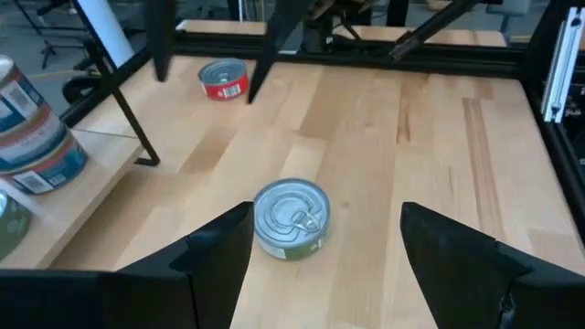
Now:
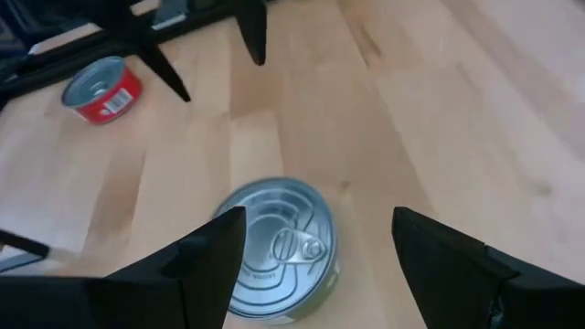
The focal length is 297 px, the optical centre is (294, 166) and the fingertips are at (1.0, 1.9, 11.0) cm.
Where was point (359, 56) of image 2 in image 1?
[395, 134]
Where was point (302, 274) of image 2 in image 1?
[301, 235]
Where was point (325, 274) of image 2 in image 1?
[312, 240]
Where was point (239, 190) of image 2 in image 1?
[286, 180]
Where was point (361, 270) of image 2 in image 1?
[332, 251]
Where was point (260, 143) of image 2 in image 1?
[308, 158]
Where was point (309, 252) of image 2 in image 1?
[309, 226]
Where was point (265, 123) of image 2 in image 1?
[317, 147]
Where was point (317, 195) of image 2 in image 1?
[328, 201]
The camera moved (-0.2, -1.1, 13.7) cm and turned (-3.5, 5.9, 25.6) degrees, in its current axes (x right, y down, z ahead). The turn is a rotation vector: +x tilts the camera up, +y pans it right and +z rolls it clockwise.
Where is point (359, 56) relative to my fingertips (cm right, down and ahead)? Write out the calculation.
In image 1: (395, 134)
Lens distortion: small
With the camera's turn undone = (395, 134) rotated by (3.5, -5.9, -25.6) degrees = (337, 84)
Shift in y = 84 - 56 = 28 px
Pixels from centre = 84 - 166 = -82 px
Depth = (focal length * move down - pixels from centre * move ahead) / shift = (297 * (-1.1) - (-82) * 13.7) / 28 = (-326.7 - (-1123.4)) / 28 = 796.7 / 28 = 28.5 cm
Right of the camera = (x - centre x) * depth / focal length = (359 - 294) * 28.5 / 297 = 6.2 cm
Down from the camera = (y - centre y) * depth / focal length = (56 - 166) * 28.5 / 297 = -10.6 cm
From the fingertips = (right, down, depth) - fingertips = (6.2, -10.6, 28.5) - (1.0, 1.9, 11.0) = (5.2, -12.5, 17.5) cm
Between the fingers? no
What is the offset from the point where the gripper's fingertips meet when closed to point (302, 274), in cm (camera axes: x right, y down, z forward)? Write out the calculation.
In image 1: (301, 235)
Lens distortion: small
With the camera's turn undone = (301, 235) rotated by (3.5, -5.9, -25.6) degrees = (296, 214)
Shift in y = 214 - 274 = -60 px
Pixels from centre = 214 - 166 = 48 px
Depth = (focal length * move down - pixels from centre * move ahead) / shift = (297 * (-1.1) - 48 * 13.7) / (-60) = (-326.7 - 657.6) / (-60) = -984.3 / (-60) = 16.4 cm
Right of the camera = (x - centre x) * depth / focal length = (302 - 294) * 16.4 / 297 = 0.4 cm
Down from the camera = (y - centre y) * depth / focal length = (274 - 166) * 16.4 / 297 = 6.0 cm
From the fingertips = (right, down, depth) - fingertips = (0.4, 6.0, 16.4) - (1.0, 1.9, 11.0) = (-0.6, 4.1, 5.4) cm
Between the fingers? no
